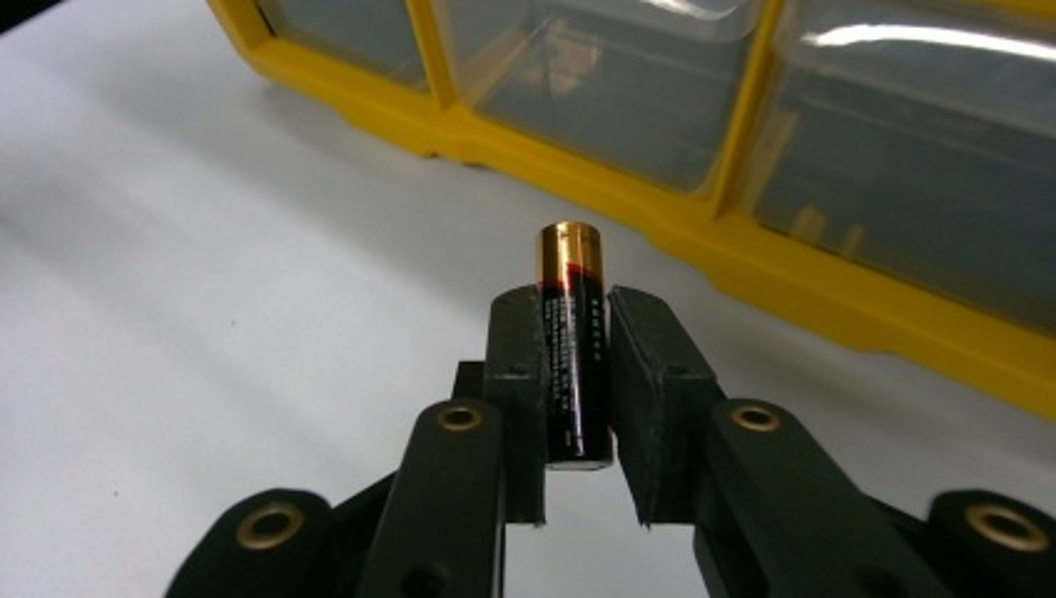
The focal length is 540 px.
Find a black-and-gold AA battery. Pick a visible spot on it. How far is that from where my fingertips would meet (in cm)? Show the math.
Where the fingertips would meet: at (569, 330), depth ≈ 11.2 cm
Black-and-gold AA battery: at (569, 240), depth ≈ 9.5 cm
Ahead = object depth - fingertip depth = 9.5 - 11.2 = -1.7 cm
Right of the fingertips ≈ -0.1 cm
Down from the fingertips ≈ -1.7 cm
Distance = sqrt(ahead^2 + right^2 + down^2) = sqrt((-1.7)^2 + (-0.1)^2 + (-1.7)^2) = 2.4 cm
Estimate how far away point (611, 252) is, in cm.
21.0
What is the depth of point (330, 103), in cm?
26.0
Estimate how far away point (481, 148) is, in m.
0.220
